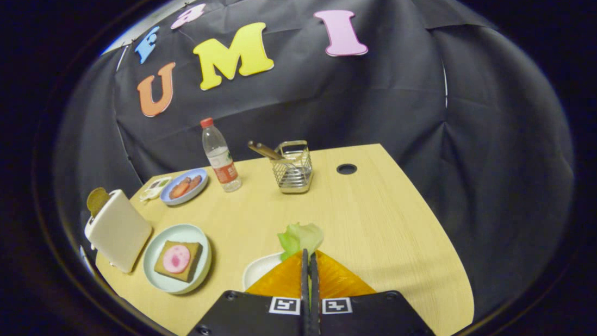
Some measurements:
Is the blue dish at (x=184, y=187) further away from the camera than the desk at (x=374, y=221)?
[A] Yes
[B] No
A
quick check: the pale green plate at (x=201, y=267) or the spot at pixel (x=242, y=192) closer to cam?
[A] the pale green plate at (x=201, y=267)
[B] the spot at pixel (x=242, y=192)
A
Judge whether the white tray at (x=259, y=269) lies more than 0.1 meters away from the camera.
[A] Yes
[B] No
A
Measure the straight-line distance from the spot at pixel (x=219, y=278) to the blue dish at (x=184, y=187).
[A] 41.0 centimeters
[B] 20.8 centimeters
A
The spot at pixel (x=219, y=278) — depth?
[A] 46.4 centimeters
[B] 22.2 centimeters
B
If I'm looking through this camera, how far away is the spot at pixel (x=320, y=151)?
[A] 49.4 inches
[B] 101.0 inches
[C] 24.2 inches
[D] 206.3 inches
C
